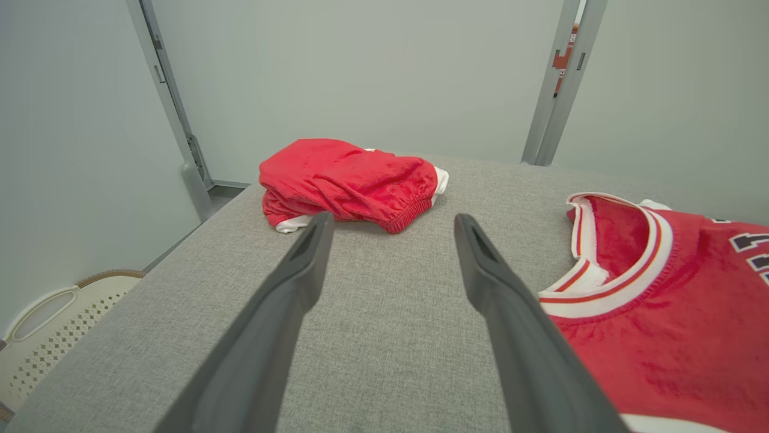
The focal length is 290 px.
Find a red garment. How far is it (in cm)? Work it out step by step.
Position in the image: (321, 176)
Edges: (259, 180), (435, 190)
Size in the image = sqrt((435 - 259)^2 + (190 - 180)^2) = 176 px
True size: about 18.1 cm
Distance = focal length * true size / size in the image = 290 * 18.1 / 176 = 29.8 cm
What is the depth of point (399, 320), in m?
0.217
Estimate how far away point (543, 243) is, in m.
0.280
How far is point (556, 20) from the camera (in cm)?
57.7
